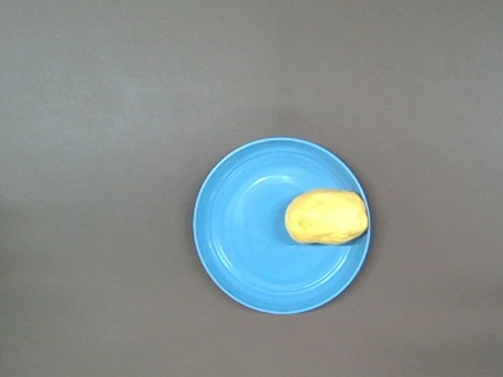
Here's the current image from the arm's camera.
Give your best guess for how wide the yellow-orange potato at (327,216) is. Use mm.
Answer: About 60 mm.
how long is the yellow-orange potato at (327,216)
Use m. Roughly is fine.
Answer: Roughly 0.09 m.
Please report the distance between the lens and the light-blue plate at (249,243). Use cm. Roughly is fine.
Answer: Close to 58 cm.
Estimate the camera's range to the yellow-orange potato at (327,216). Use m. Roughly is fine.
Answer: Roughly 0.53 m from the viewpoint.
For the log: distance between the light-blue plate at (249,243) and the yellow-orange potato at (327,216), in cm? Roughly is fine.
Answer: It's about 10 cm.
